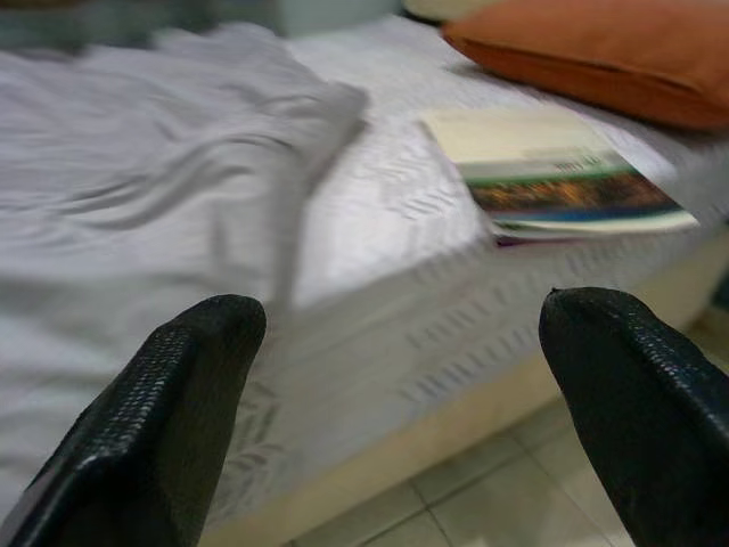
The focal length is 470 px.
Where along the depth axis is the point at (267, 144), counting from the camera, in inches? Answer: about 15.2 inches
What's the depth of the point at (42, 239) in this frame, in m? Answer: about 0.312 meters
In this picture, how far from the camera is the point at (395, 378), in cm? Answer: about 43.7 centimeters
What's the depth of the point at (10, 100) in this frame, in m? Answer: about 0.733 meters
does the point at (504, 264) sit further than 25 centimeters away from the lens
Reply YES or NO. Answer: YES
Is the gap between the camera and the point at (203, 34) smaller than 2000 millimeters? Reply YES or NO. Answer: YES
